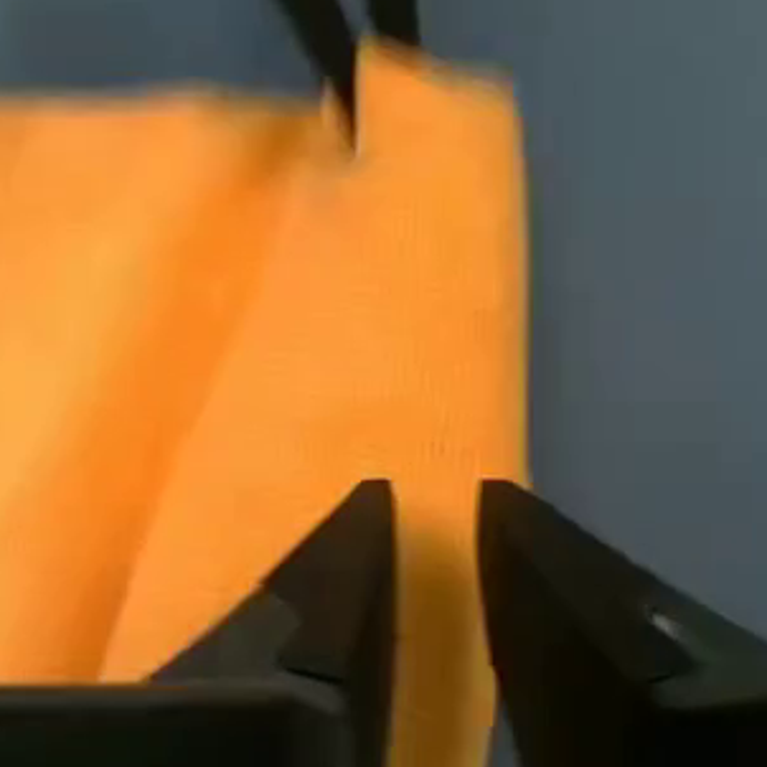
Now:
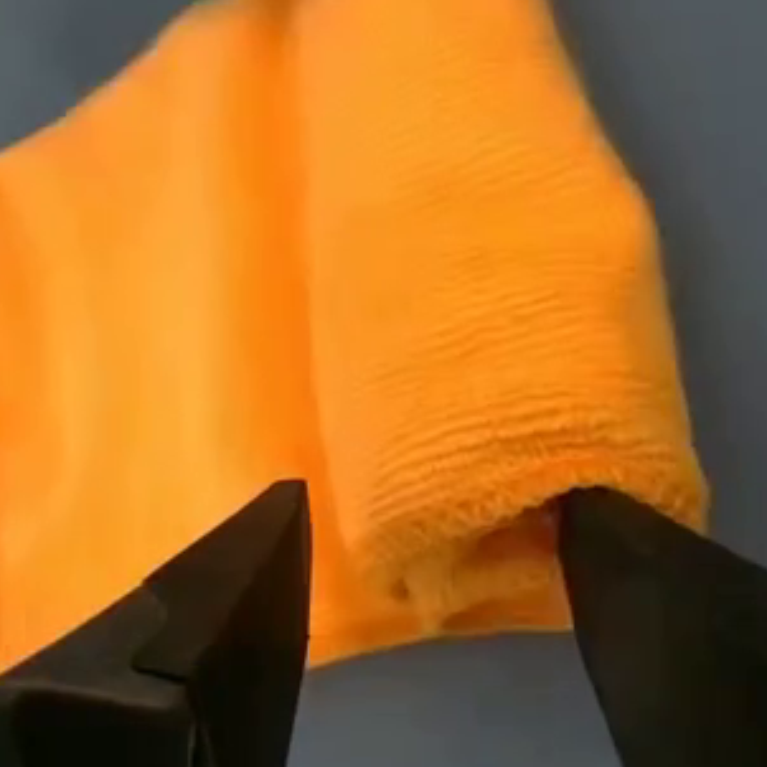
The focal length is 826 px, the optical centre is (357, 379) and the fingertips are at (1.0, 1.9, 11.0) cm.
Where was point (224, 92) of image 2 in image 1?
[196, 193]
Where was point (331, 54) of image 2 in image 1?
[326, 232]
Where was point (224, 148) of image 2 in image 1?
[170, 244]
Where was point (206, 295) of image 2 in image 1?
[77, 377]
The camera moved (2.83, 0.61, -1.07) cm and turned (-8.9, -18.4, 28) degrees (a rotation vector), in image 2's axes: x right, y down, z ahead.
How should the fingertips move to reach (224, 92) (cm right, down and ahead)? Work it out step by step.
Match in image 1: (196, 193)
Lens distortion: small
Without the rotation = (196, 193) rotated by (8.9, 18.4, -28) degrees = (352, 100)
Disparity in x = 352 - 224 = 128 px
Pixels from centre = 352 - 357 = -5 px
Depth = (focal length * move right - pixels from centre * move ahead) / disparity = (826 * 2.83 - (-5) * (-1.07)) / 128 = (2337.58 - 5.35) / 128 = 2332.23 / 128 = 18.2 cm
Right of the camera = (x - centre x) * depth / focal length = (224 - 357) * 18.2 / 826 = -2.9 cm
Down from the camera = (y - centre y) * depth / focal length = (92 - 379) * 18.2 / 826 = -6.3 cm
Offset = (right, down, depth) - fingertips = (-2.9, -6.3, 18.2) - (1.0, 1.9, 11.0) = (-3.9, -8.2, 7.2) cm
Between the fingers? no
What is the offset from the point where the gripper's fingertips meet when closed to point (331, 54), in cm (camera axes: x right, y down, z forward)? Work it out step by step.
Match in image 1: (326, 232)
Lens distortion: small
Without the rotation = (326, 232) rotated by (8.9, 18.4, -28) degrees = (487, 61)
Disparity in x = 487 - 331 = 156 px
Pixels from centre = 487 - 357 = 130 px
Depth = (focal length * move right - pixels from centre * move ahead) / disparity = (826 * 2.83 - 130 * (-1.07)) / 156 = (2337.58 - (-139.1)) / 156 = 2476.68 / 156 = 15.9 cm
Right of the camera = (x - centre x) * depth / focal length = (331 - 357) * 15.9 / 826 = -0.5 cm
Down from the camera = (y - centre y) * depth / focal length = (54 - 379) * 15.9 / 826 = -6.3 cm
Offset = (right, down, depth) - fingertips = (-0.5, -6.3, 15.9) - (1.0, 1.9, 11.0) = (-1.5, -8.2, 4.9) cm
Between the fingers? no
